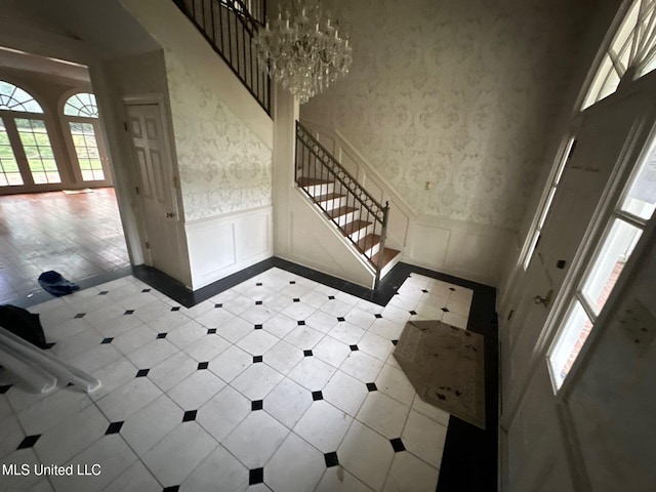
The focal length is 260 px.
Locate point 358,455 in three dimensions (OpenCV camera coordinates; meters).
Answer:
(0.20, 1.40, 1.74)

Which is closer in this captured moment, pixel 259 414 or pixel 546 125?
pixel 259 414

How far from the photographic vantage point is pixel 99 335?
2584mm

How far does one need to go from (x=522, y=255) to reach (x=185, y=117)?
409 centimetres

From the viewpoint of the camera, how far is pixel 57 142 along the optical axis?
8445mm

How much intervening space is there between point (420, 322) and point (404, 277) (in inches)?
44.9

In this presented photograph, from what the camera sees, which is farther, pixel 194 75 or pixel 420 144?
pixel 420 144

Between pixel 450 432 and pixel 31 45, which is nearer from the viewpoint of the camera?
pixel 450 432

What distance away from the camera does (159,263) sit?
3807 millimetres

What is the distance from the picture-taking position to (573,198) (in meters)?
1.87

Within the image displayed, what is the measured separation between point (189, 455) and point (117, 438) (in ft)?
1.70

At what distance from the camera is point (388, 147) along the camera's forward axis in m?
4.34

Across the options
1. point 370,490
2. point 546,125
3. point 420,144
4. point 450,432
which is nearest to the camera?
point 370,490

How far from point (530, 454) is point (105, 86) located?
16.8 feet

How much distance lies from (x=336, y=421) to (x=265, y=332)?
46.6 inches

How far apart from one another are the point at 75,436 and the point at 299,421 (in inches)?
58.2

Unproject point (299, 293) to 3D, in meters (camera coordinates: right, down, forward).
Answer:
(-0.38, 0.65, 3.55)

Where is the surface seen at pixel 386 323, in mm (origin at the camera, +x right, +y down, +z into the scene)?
(695, 912, 3072)

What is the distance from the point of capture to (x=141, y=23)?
7.59ft

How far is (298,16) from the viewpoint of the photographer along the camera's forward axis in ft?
6.86

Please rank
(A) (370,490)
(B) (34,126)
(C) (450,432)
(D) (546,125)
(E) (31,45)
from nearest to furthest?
1. (A) (370,490)
2. (C) (450,432)
3. (E) (31,45)
4. (D) (546,125)
5. (B) (34,126)

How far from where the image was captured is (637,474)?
2.33 feet

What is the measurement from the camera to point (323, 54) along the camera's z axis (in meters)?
2.33
